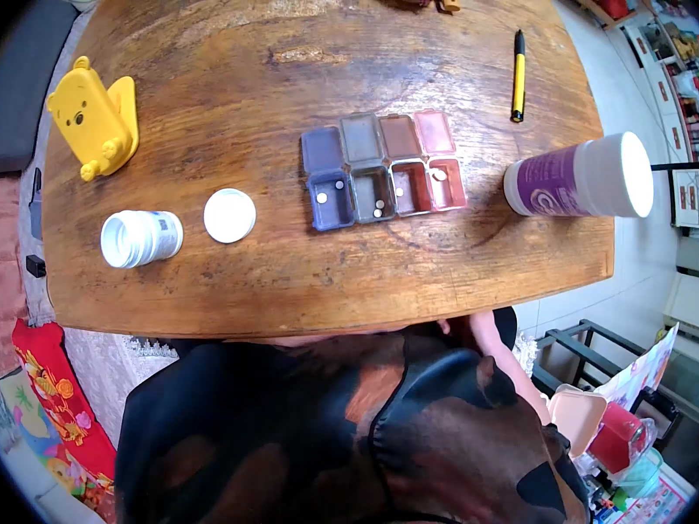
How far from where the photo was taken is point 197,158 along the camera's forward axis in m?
0.186

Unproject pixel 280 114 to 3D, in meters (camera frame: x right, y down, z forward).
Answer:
(-0.056, -0.116, 0.185)

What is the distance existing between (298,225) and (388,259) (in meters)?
0.073

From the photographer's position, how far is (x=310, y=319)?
0.690 feet

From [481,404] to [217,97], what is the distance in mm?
373

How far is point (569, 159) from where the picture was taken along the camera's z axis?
12.0 cm

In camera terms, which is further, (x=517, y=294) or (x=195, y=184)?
(x=517, y=294)

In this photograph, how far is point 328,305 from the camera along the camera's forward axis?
208mm

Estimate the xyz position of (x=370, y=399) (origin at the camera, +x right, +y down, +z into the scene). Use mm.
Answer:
(16, 109, 194)

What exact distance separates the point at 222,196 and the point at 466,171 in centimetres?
19.3

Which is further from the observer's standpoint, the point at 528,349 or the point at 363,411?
the point at 528,349

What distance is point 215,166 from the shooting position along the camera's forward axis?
0.188 metres

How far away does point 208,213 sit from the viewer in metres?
0.180

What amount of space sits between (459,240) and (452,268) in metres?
0.024

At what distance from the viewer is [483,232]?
0.676 feet

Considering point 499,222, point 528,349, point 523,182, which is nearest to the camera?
point 523,182

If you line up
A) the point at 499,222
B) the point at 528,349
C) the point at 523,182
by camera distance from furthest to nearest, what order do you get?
the point at 528,349
the point at 499,222
the point at 523,182

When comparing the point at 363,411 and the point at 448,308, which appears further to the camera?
the point at 448,308

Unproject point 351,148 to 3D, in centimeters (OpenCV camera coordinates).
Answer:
(0.1, -7.8, 17.4)

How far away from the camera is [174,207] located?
0.625 feet

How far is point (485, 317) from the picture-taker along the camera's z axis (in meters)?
0.344

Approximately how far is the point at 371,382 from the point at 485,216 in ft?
0.541

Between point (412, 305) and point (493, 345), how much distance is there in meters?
0.215
